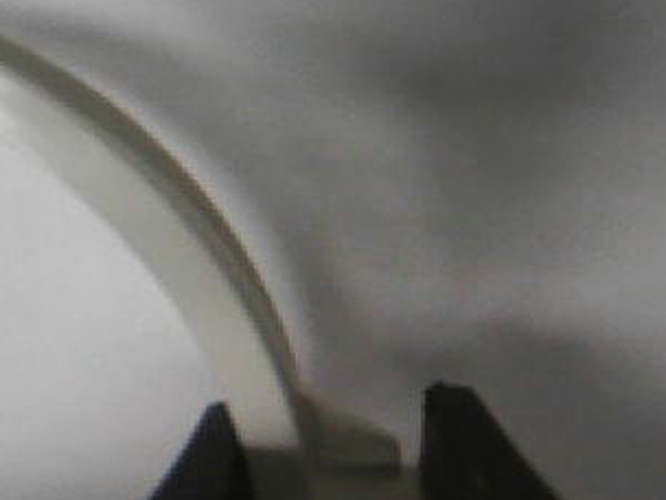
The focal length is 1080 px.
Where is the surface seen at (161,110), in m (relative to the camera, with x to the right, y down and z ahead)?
(-0.022, -0.018, 0.135)

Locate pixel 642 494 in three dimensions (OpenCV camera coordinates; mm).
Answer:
(41, 32, 144)

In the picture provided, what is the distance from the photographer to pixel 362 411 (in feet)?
0.465

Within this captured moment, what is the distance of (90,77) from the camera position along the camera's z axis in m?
0.131

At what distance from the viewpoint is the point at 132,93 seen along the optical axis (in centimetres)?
13.4

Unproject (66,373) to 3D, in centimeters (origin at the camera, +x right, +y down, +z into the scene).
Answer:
(-3.4, 1.6, 14.0)

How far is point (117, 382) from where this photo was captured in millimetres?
141

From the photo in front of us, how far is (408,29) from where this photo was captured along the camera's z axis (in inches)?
5.27

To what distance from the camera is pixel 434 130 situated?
5.35 inches

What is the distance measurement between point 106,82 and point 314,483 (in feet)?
0.190

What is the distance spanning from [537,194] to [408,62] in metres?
0.024

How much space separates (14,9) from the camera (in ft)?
0.434

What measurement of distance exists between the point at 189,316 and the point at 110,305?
0.040m

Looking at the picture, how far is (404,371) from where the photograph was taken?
14.1 centimetres

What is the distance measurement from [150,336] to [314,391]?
2.2cm

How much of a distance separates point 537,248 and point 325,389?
0.033 m

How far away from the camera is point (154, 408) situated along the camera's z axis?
0.141 meters
